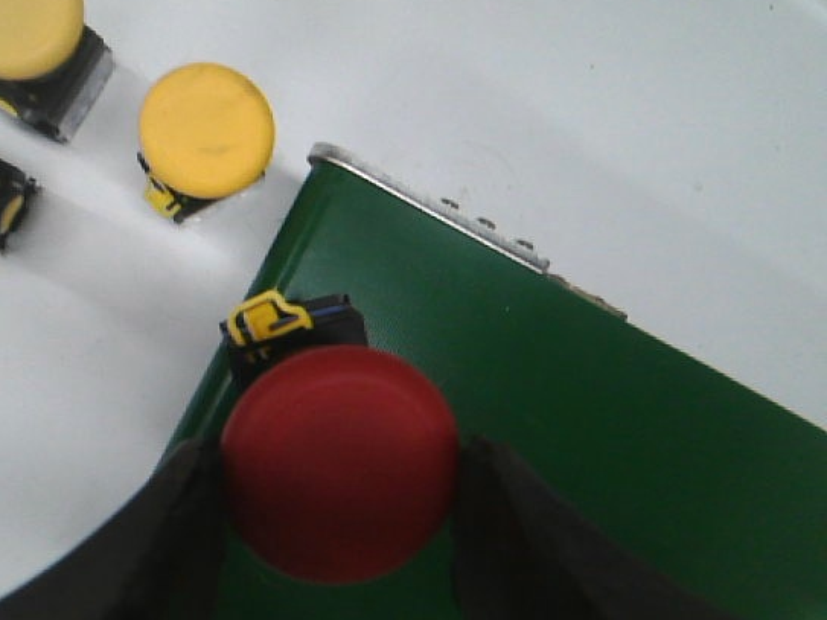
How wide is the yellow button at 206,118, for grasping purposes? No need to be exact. 4 cm.
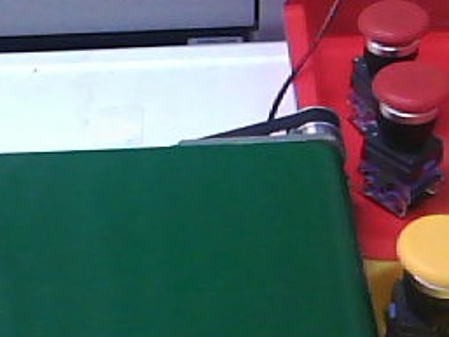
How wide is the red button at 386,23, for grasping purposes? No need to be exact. 4 cm.
